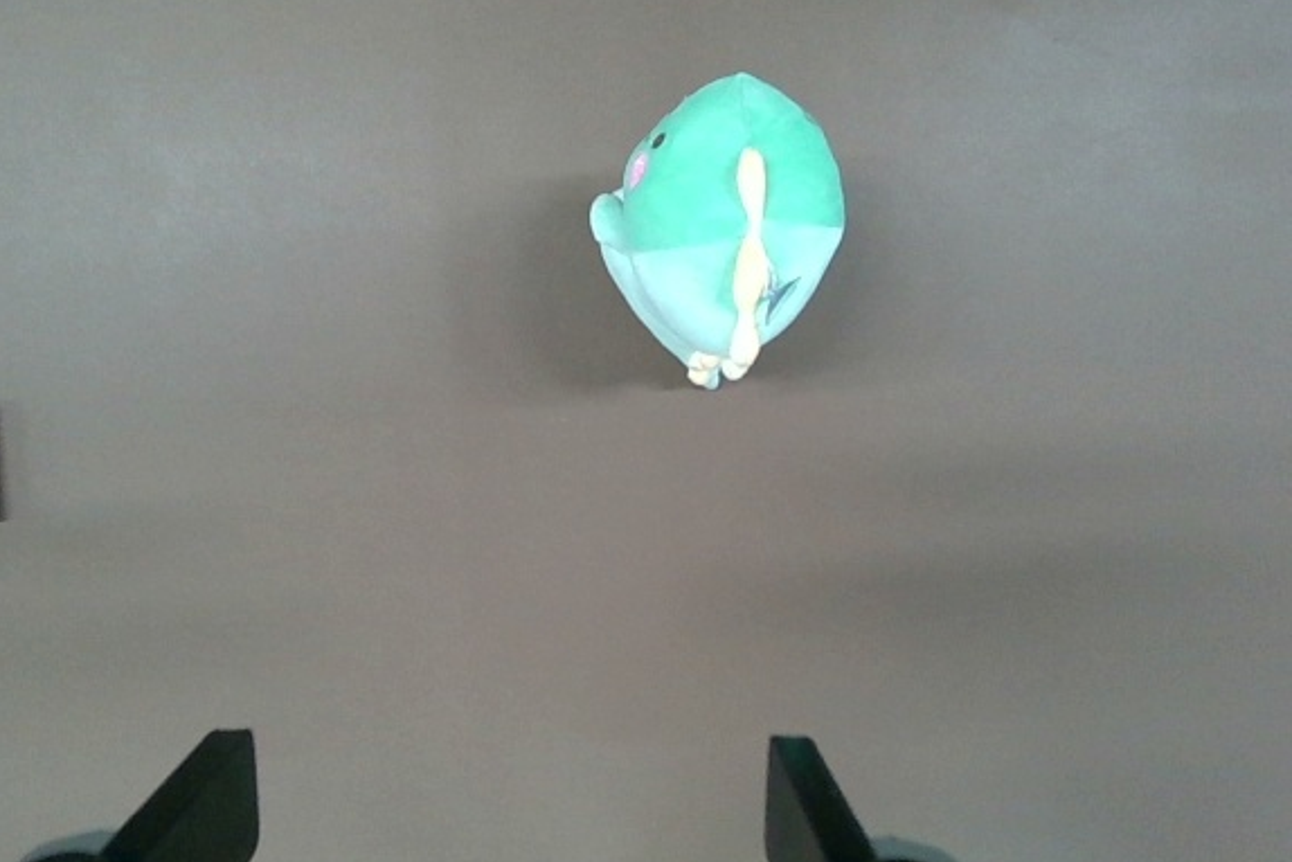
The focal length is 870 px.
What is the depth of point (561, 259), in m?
0.559
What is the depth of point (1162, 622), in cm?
59.3
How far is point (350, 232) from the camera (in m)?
0.558
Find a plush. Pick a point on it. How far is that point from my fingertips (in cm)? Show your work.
Where the fingertips would meet: at (520, 757), depth ≈ 16.4 cm
Plush: at (719, 232), depth ≈ 38.6 cm
Ahead = object depth − fingertip depth = 38.6 − 16.4 = 22.2 cm
Right of the fingertips ≈ 7.4 cm
Down from the fingertips ≈ -15.2 cm
Total distance = √(ahead² + right² + down²) = √(22.2² + 7.4² + (-15.2)²) = 27.9 cm
